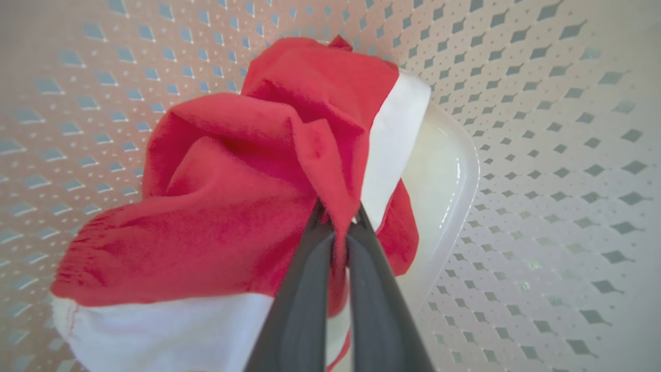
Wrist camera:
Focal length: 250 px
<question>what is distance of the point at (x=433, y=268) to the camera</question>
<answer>about 0.183 m</answer>
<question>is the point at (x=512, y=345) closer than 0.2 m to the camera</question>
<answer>yes</answer>
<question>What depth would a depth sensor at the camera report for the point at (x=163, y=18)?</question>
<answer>about 0.102 m</answer>
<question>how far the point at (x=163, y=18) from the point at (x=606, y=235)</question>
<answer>about 0.208 m</answer>
